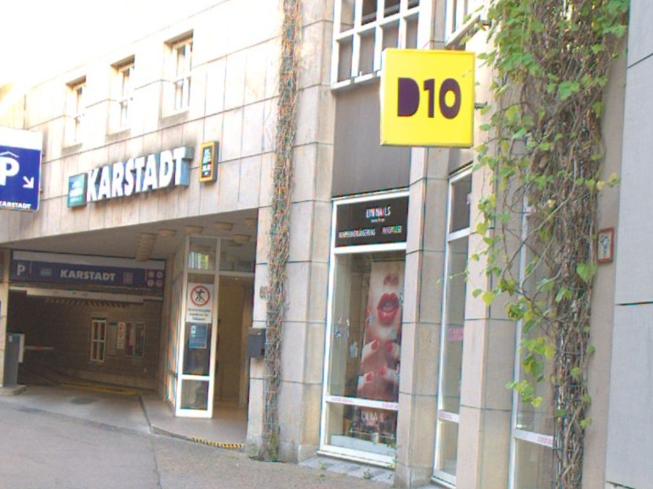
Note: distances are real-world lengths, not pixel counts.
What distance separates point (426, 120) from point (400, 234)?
4.39 meters

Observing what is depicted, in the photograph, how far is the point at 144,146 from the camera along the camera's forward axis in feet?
75.0

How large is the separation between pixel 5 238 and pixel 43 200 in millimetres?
2682

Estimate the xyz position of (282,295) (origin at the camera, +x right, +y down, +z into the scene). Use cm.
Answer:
(-58, 64, 1806)

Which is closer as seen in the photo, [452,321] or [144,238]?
[452,321]

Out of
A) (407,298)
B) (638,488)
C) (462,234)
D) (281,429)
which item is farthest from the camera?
(281,429)

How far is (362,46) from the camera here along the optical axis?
1733 cm

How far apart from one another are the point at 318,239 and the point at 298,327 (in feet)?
3.67

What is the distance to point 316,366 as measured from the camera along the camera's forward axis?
17.6 meters

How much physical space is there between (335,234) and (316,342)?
1345mm

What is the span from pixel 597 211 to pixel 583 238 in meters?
0.18

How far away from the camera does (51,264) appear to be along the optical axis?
1241 inches

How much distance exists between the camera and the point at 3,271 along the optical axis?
31.0 m

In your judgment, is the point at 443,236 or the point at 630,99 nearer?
the point at 630,99

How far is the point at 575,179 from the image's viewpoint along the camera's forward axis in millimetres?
8976

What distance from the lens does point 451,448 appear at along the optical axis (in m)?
14.8

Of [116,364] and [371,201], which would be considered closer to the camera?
[371,201]

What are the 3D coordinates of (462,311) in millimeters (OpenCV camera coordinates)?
(1462, 694, 14973)

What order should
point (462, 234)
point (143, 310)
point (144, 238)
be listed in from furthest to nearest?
point (143, 310)
point (144, 238)
point (462, 234)

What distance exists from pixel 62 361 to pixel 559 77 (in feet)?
109

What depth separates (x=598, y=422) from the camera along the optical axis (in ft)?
28.6

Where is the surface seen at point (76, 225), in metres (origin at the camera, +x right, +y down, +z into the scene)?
(-4.70, -0.35, 25.57)

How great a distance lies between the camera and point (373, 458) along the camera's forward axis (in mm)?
16534
